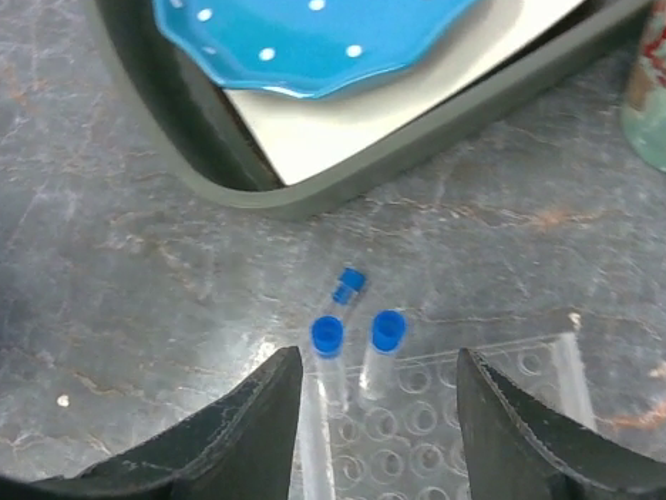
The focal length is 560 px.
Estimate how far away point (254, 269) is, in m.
0.320
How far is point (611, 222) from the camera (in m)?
0.297
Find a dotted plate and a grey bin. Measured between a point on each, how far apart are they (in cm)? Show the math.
Dotted plate: at (300, 22), depth ≈ 29.9 cm
Grey bin: at (187, 116), depth ≈ 33.3 cm
Gap across the image ≈ 8.4 cm
Depth gap = 33.3 - 29.9 = 3.4 cm
Total distance = √(gap across the image² + depth gap²) = √(8.4² + 3.4²) = 9.1 cm
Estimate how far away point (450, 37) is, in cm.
30.0
